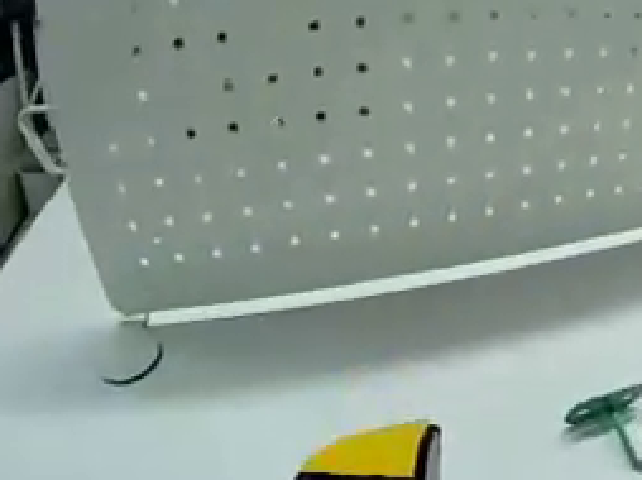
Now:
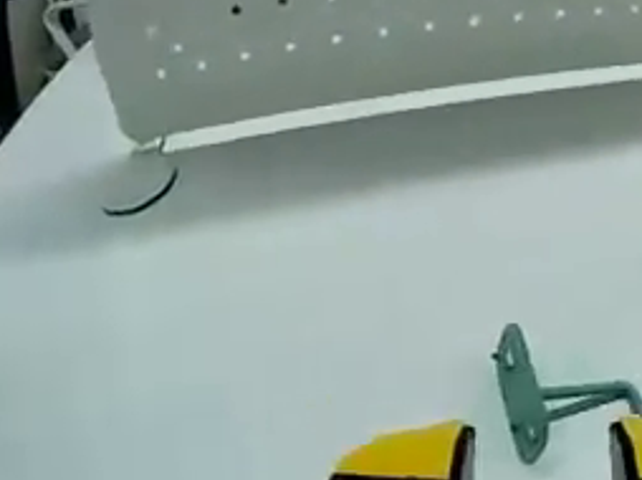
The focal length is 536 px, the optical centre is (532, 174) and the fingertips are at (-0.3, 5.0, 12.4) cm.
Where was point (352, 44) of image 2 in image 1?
[313, 233]
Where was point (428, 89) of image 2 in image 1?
[383, 273]
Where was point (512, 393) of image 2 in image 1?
out of view
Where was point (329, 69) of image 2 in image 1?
[293, 256]
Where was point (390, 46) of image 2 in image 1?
[349, 236]
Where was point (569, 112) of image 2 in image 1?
[511, 295]
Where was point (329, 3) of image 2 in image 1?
[290, 197]
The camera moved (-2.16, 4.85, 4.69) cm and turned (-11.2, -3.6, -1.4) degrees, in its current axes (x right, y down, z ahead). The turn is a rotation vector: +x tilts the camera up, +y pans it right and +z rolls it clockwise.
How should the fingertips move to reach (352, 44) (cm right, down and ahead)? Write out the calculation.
Same point in image 1: (313, 233)
Lens distortion: too large to triangulate
Depth ~ 27.4 cm
Right of the camera ~ -9.8 cm
Down from the camera ~ -7.1 cm
From the fingertips = (right, down, depth) - fingertips = (-9.8, -7.1, 27.4) - (-0.3, 5.0, 12.4) = (-9.5, -12.1, 15.0) cm
Is that point where the fingertips would close? no
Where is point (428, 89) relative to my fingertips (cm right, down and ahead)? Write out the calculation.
Same point in image 1: (383, 273)
Lens distortion: too large to triangulate
Depth ~ 30.8 cm
Right of the camera ~ -6.1 cm
Down from the camera ~ -5.0 cm
From the fingertips = (right, down, depth) - fingertips = (-6.1, -5.0, 30.8) - (-0.3, 5.0, 12.4) = (-5.8, -10.0, 18.4) cm
Is that point where the fingertips would close? no
